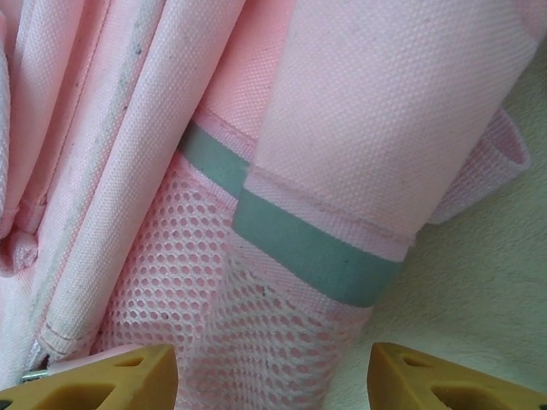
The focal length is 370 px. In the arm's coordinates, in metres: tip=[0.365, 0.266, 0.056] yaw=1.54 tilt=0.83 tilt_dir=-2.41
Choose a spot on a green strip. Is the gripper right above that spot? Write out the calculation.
Green strip: at (350, 275)
Spot straight below the gripper: (278, 368)
Offset right in the picture ≈ 0.027 m
Offset up in the picture ≈ 0.024 m
Picture right, in the arm's axes = (cos(yaw), sin(yaw)) = (cos(1.54), sin(1.54)) = (0.031, 1.000)
Picture up, in the arm's axes = (-sin(yaw), cos(yaw)) = (-1.000, 0.031)
Move = offset right * picture right + offset up * picture up = 0.027 * (0.031, 1.000) + 0.024 * (-1.000, 0.031) = (-0.023, 0.028) m
Target = tip + move = (0.365, 0.266) + (-0.023, 0.028) = (0.342, 0.294) m
Length of the move = sqrt((-0.023)^2 + 0.028^2) = 0.036 m
Lined up (within 0.02 m)? 0.036 >= 0.02, so no
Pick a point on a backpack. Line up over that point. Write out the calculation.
Backpack: at (210, 178)
Spot straight below the gripper: (278, 368)
Offset right in the picture ≈ -0.009 m
Offset up in the picture ≈ 0.048 m
Picture right, in the arm's axes = (cos(yaw), sin(yaw)) = (cos(1.54), sin(1.54)) = (0.031, 1.000)
Picture up, in the arm's axes = (-sin(yaw), cos(yaw)) = (-1.000, 0.031)
Move = offset right * picture right + offset up * picture up = -0.009 * (0.031, 1.000) + 0.048 * (-1.000, 0.031) = (-0.048, -0.008) m
Target = tip + move = (0.365, 0.266) + (-0.048, -0.008) = (0.317, 0.258) m
Length of the move = sqrt((-0.048)^2 + (-0.008)^2) = 0.049 m
Lined up before moving (within 0.02 m)? 0.049 >= 0.02, so no
